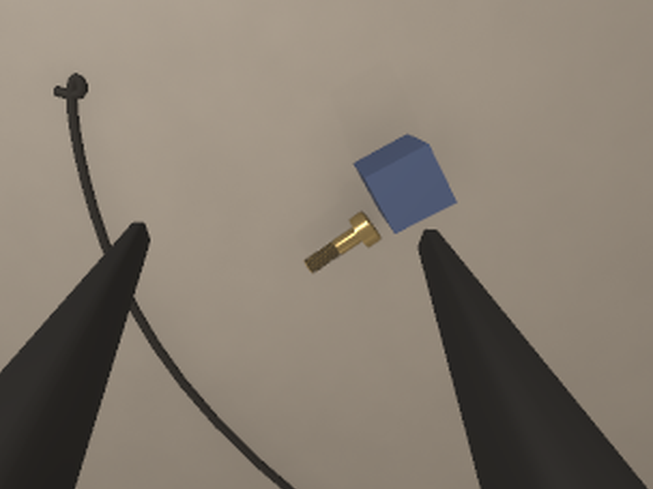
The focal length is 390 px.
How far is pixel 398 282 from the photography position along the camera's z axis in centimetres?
24.6

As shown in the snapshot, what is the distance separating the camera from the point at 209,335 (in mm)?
249

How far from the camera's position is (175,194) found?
0.208 metres

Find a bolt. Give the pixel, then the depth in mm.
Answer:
[344,243], 216 mm

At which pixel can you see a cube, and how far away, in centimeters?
(404, 183), 18.6 centimeters

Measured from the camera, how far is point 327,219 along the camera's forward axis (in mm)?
224

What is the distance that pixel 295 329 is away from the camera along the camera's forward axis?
0.829 feet

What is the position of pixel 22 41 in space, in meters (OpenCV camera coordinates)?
(-0.156, -0.103, 0.165)

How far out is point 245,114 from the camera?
194 mm

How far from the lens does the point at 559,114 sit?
213 mm

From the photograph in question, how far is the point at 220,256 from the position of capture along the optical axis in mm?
227

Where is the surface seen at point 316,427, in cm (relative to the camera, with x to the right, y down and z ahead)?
(-1.1, 12.0, 28.7)
